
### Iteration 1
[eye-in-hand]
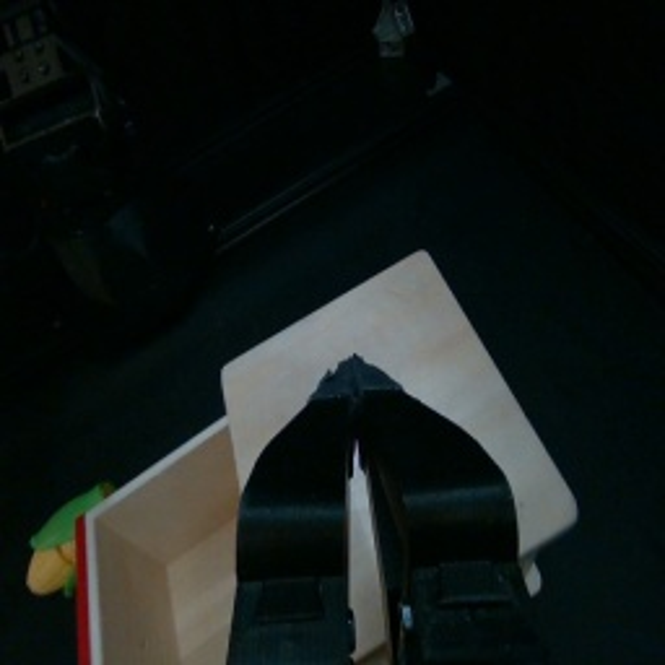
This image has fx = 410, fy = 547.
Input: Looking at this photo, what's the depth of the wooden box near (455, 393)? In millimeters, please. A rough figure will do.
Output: It's 224 millimetres away.

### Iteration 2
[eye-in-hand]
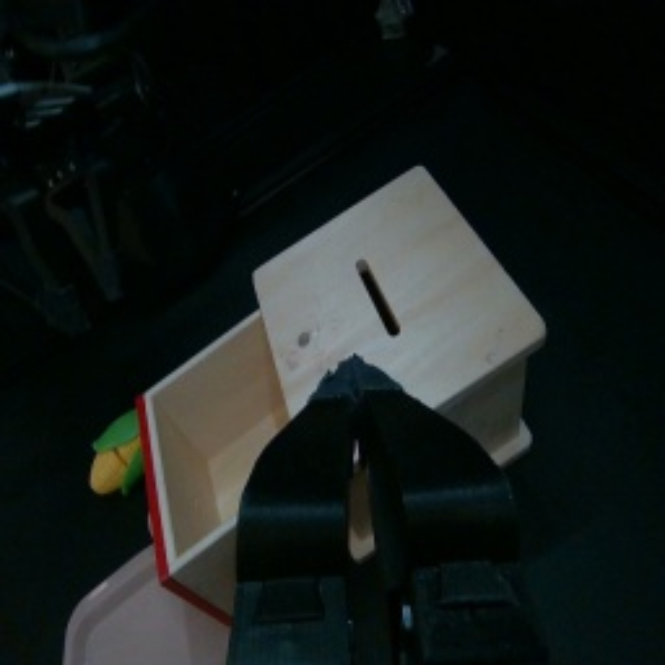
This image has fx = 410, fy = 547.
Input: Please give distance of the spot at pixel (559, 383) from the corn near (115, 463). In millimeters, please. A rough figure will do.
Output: Approximately 388 millimetres.

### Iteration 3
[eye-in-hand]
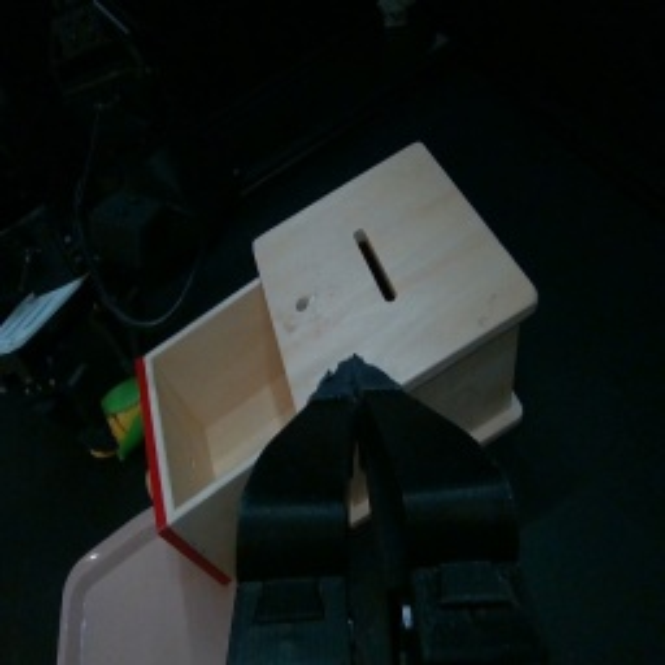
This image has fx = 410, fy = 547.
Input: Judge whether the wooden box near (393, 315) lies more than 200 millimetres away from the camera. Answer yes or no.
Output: yes
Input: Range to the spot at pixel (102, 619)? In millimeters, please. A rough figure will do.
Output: About 324 millimetres.
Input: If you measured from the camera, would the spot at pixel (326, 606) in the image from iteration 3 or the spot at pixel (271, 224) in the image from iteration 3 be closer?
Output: The spot at pixel (326, 606) in the image from iteration 3 is the nearer one.
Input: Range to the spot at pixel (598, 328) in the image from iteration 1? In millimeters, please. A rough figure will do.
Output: Approximately 342 millimetres.
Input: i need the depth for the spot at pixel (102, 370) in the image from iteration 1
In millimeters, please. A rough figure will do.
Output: That's 455 millimetres.
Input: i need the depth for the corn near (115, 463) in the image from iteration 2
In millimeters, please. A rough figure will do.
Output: Approximately 372 millimetres.
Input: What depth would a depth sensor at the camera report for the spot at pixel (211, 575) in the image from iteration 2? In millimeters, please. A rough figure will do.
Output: It's roughly 250 millimetres from the lens.
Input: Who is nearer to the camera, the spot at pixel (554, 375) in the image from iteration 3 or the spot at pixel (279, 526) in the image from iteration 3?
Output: The spot at pixel (279, 526) in the image from iteration 3 sits closer.
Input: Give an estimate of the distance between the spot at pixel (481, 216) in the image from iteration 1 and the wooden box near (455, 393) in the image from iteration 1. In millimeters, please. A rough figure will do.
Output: Just about 262 millimetres.
